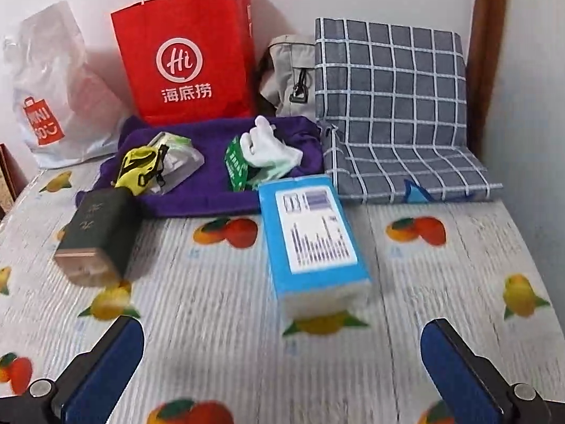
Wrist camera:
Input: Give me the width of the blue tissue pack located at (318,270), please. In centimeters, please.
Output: 8.7 cm
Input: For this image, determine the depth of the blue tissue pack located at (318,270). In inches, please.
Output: 11.7 in
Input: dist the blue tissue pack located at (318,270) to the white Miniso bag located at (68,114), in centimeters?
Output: 50.3 cm
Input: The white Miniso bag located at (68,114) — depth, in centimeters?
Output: 46.3 cm
